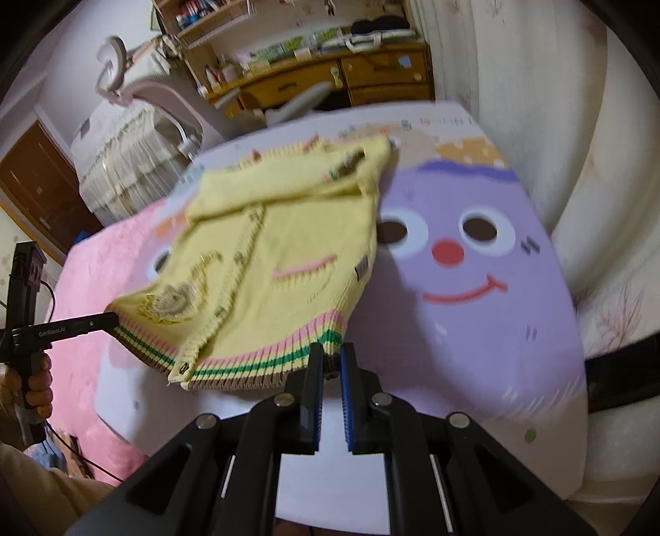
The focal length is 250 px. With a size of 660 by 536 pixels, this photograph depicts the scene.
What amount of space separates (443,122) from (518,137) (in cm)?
14.4

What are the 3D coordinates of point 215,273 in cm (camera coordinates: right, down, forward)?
(-14.4, -1.3, 29.1)

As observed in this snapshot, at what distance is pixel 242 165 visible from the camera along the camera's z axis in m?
0.41

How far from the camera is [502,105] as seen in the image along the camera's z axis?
0.924ft

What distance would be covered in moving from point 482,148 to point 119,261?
1.09 meters

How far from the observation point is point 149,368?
26.0cm

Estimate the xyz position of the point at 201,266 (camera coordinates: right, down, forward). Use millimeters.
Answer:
(-174, -24, 307)

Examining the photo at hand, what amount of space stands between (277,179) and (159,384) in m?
0.32

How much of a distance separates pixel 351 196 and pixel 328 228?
53 mm

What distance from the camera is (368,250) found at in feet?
0.78

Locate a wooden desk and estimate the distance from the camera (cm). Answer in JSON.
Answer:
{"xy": [330, 78], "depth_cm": 78.3}

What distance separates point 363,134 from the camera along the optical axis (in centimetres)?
37.9

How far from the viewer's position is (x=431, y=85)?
2.384 ft

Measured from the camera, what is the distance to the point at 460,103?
61.2cm

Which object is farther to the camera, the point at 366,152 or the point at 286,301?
the point at 366,152

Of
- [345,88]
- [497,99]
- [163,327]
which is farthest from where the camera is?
[345,88]

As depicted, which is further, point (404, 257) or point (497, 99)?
point (497, 99)

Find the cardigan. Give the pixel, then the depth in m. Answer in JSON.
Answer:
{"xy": [280, 247], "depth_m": 0.282}

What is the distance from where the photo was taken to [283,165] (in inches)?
13.59
